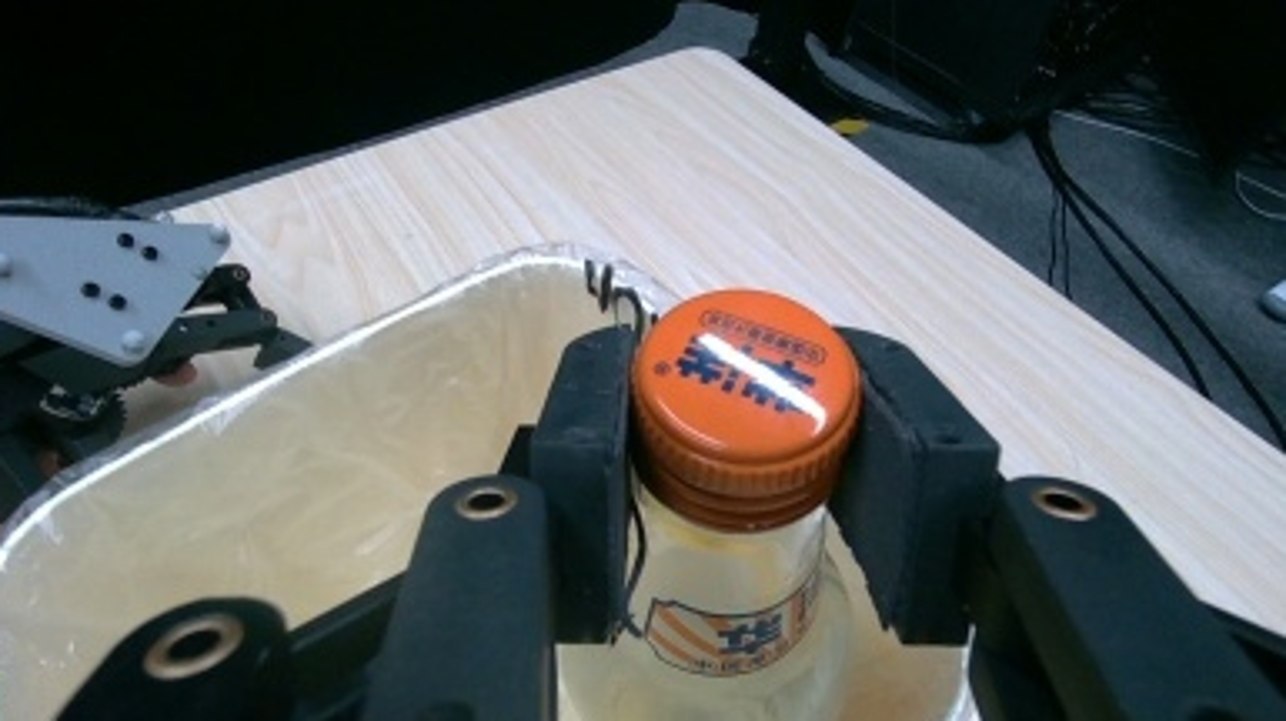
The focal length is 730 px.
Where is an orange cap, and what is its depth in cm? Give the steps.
Location: (743, 365)
Endpoints: (744, 292), (744, 529)
Span in pixels = 529 - 292 = 237 px
Real span: about 3.1 cm
Depth = focal length * real span / span in pixels = 730 * 3.1 / 237 = 9.5 cm
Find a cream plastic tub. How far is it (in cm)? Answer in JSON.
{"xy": [262, 502], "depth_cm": 18.9}
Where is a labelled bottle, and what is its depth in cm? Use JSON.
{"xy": [723, 662], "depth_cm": 10.1}
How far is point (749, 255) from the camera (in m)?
0.428
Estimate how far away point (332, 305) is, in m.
0.376
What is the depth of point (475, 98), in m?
1.330
